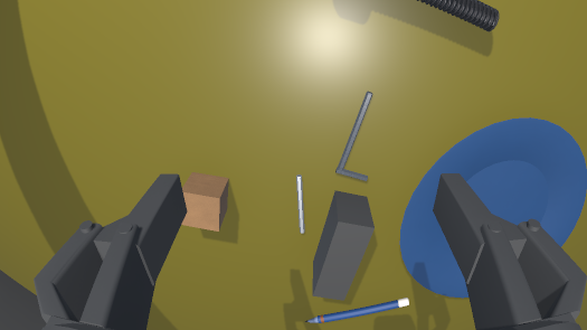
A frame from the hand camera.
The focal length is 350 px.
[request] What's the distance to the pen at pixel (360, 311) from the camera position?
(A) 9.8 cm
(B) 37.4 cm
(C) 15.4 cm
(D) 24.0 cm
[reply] B
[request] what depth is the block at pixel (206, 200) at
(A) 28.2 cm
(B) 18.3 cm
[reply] A
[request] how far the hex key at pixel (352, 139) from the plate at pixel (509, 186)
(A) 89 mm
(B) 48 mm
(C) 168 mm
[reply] C
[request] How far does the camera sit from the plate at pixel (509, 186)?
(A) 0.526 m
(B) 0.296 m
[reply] B
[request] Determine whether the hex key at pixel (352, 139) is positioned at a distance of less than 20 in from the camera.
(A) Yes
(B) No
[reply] A
